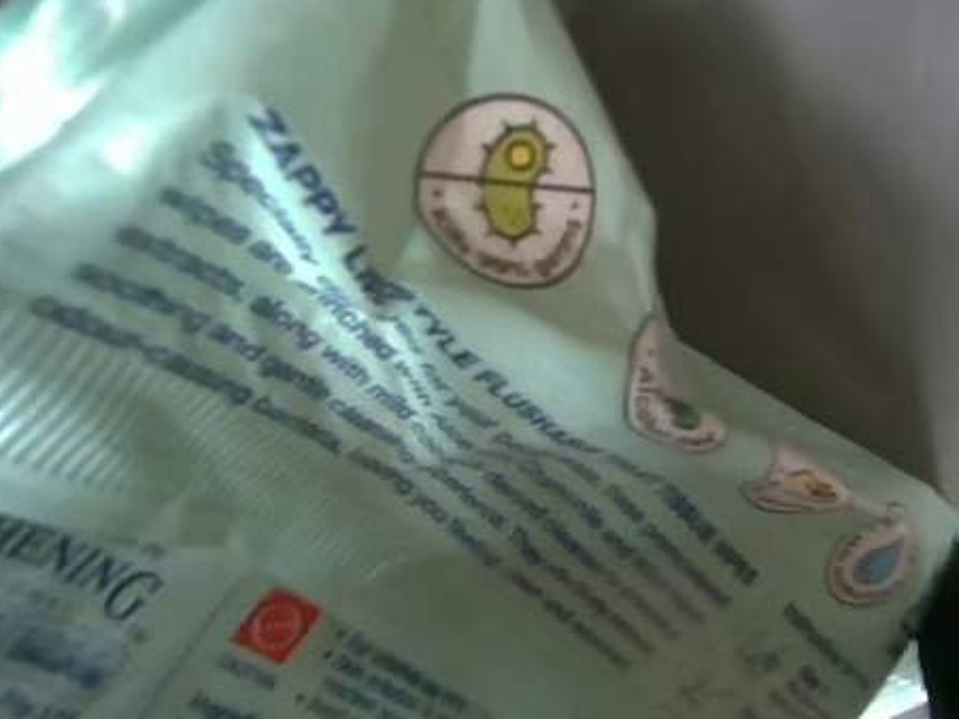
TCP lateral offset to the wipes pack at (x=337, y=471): left by 2.7 centimetres
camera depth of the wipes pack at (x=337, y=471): 7.9 centimetres
